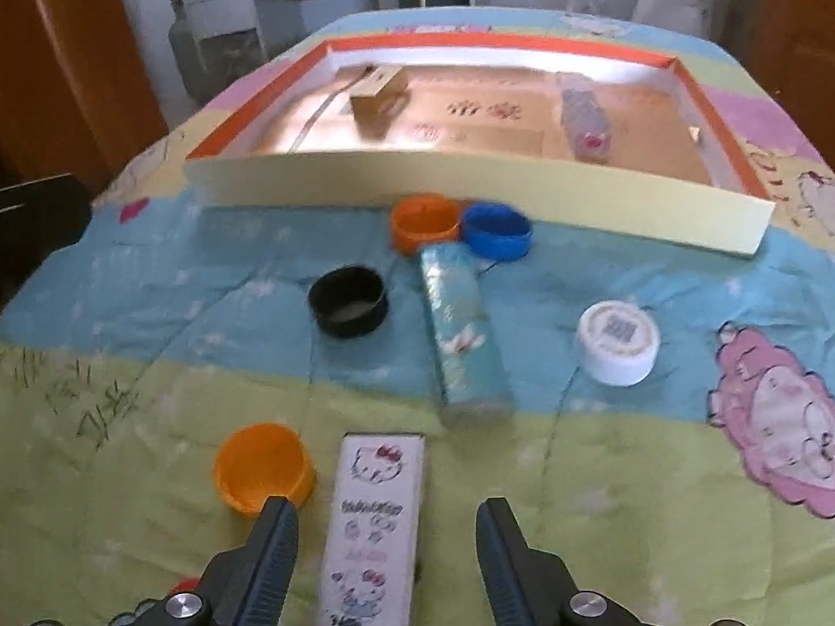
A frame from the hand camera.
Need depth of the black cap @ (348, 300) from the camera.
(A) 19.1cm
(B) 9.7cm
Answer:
A
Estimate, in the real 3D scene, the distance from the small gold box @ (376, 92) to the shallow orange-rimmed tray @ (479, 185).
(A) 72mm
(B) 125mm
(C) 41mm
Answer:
B
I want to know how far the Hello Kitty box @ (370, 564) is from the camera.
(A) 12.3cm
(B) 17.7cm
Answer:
A
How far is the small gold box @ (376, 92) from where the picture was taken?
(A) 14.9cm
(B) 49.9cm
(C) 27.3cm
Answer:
C
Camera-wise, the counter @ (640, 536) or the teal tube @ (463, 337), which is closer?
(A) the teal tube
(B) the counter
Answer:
B
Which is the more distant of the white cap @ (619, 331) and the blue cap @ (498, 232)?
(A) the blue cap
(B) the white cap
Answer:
A
